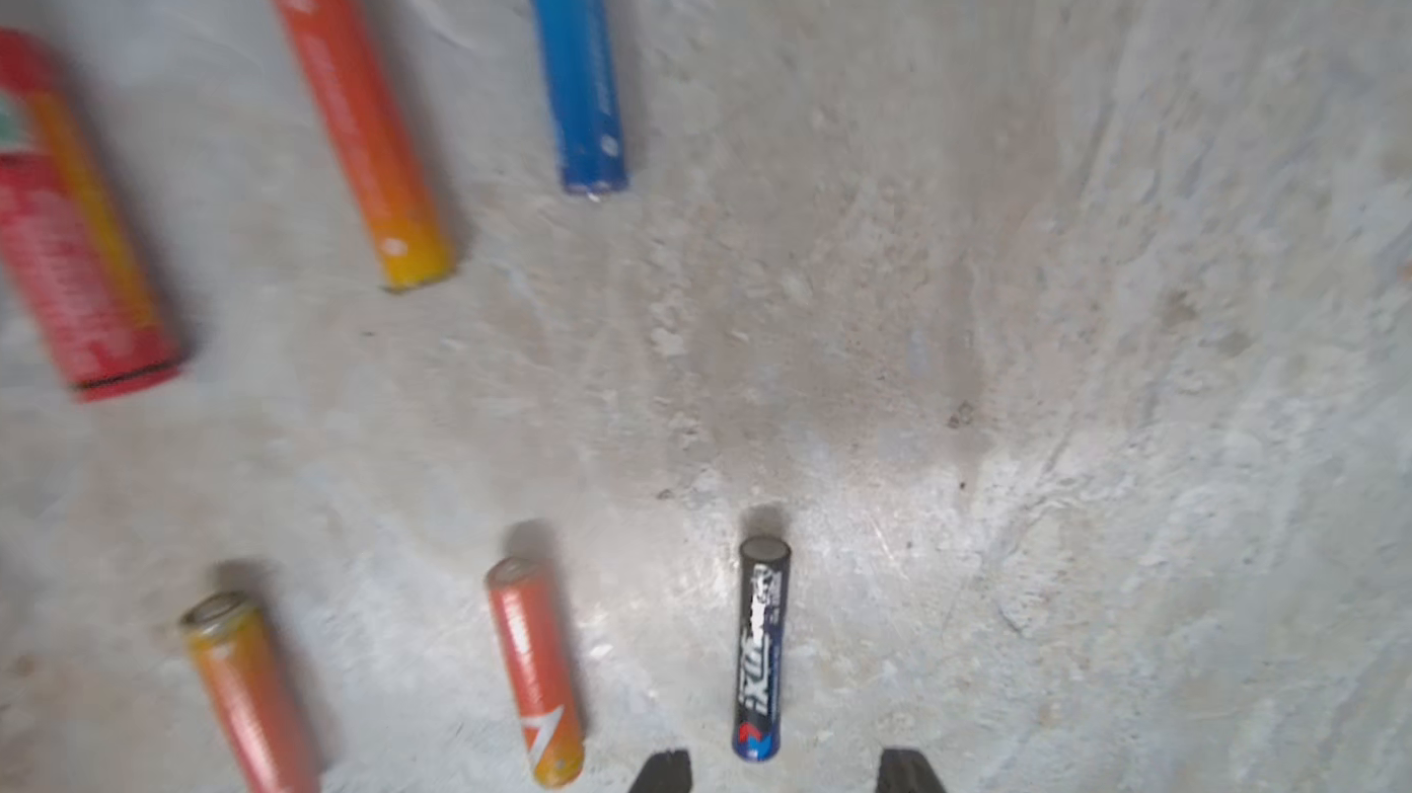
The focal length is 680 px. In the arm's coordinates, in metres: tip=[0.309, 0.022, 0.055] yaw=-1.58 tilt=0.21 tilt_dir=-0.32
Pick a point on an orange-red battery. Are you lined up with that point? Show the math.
Orange-red battery: at (228, 640)
Going straight down, the gripper lands at: (774, 618)
Gap right in the picture ~ -0.098 m
Gap up in the picture ~ 0.001 m
Picture right, in the arm's axes = (cos(yaw), sin(yaw)) = (cos(-1.58), sin(-1.58)) = (-0.009, -1.000)
Picture up, in the arm's axes = (-sin(yaw), cos(yaw)) = (1.000, -0.009)
Move = gap right * picture right + gap up * picture up = -0.098 * (-0.009, -1.000) + 0.001 * (1.000, -0.009) = (0.002, 0.098) m
Goal = tip + move = (0.309, 0.022) + (0.002, 0.098) = (0.311, 0.120) m
Distance to move = sqrt(0.002**2 + 0.098**2) = 0.098 m
Lined up (within 0.02 m)? 0.098 >= 0.02, so no
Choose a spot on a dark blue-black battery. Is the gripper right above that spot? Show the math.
Dark blue-black battery: at (762, 555)
Going straight down, the gripper lands at: (774, 618)
Gap right in the picture ~ -0.002 m
Gap up in the picture ~ 0.012 m
Picture right, in the arm's axes = (cos(yaw), sin(yaw)) = (cos(-1.58), sin(-1.58)) = (-0.009, -1.000)
Picture up, in the arm's axes = (-sin(yaw), cos(yaw)) = (1.000, -0.009)
Move = gap right * picture right + gap up * picture up = -0.002 * (-0.009, -1.000) + 0.012 * (1.000, -0.009) = (0.012, 0.002) m
Goal = tip + move = (0.309, 0.022) + (0.012, 0.002) = (0.321, 0.024) m
Distance to move = sqrt(0.012**2 + 0.002**2) = 0.012 m
Lined up (within 0.02 m)? 0.012 < 0.02, so yes
